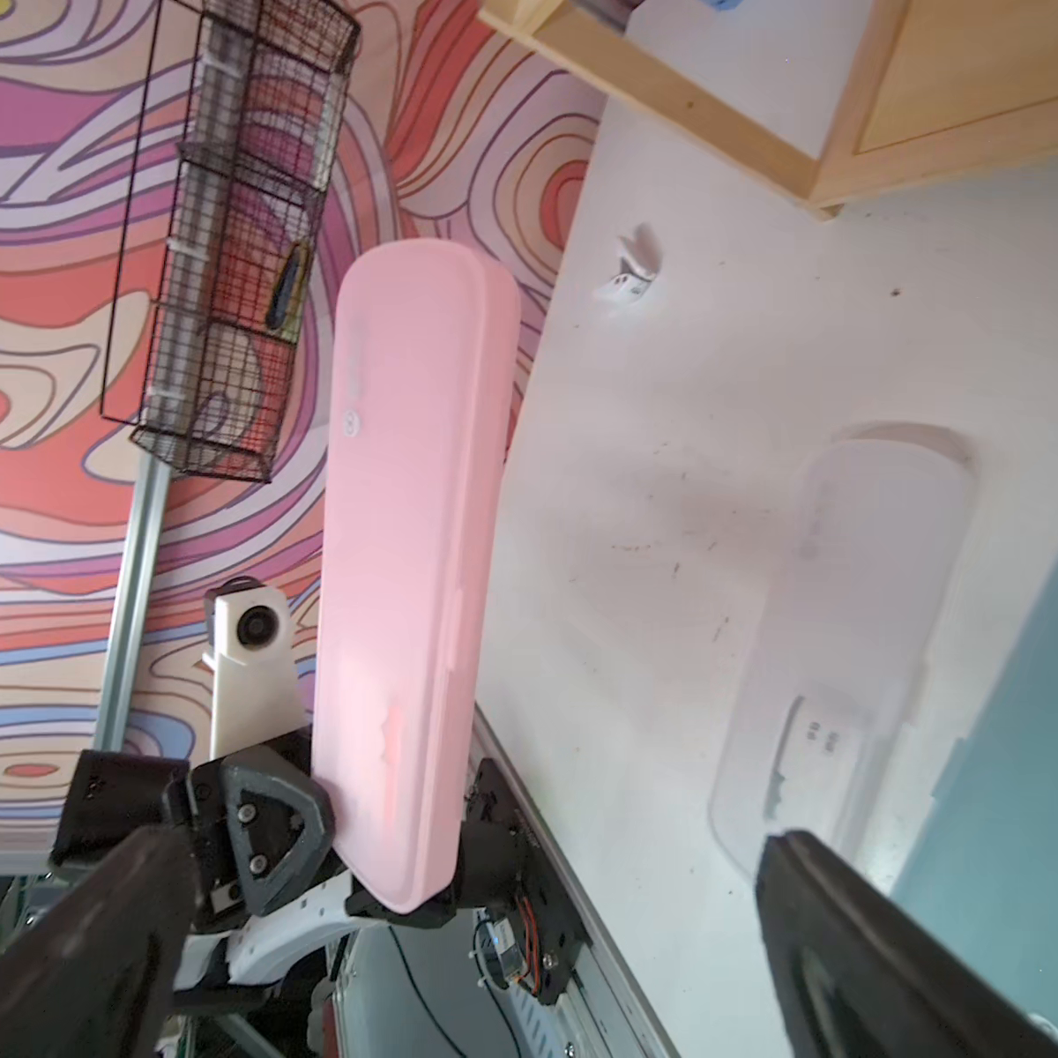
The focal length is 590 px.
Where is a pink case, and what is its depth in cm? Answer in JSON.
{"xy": [427, 306], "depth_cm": 18.3}
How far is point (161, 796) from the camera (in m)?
0.324
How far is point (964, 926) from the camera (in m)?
0.222
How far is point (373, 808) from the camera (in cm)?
22.0
